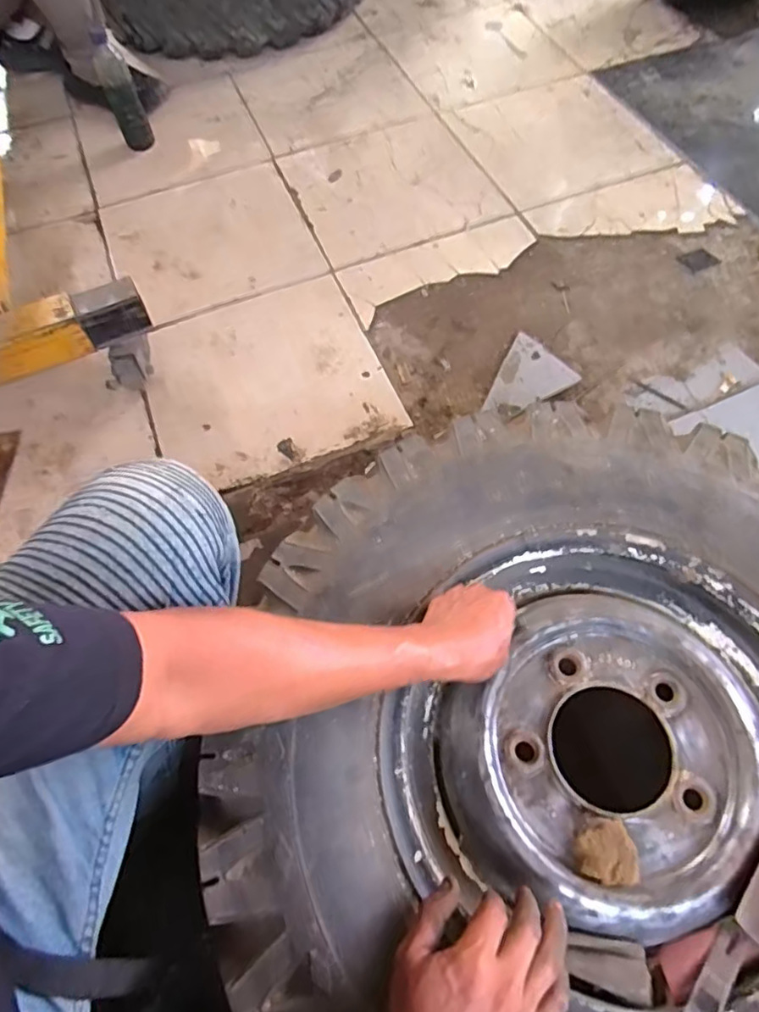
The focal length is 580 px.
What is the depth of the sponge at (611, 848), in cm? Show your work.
Opposite edges: (606, 817), (606, 887)
Actual size ≈ 6.2 cm
Size in pixels = 887 − 817 = 70 px
Distance from the camera = focal length × actual size / size in pixels = 580 × 6.2 / 70 = 51.4 cm
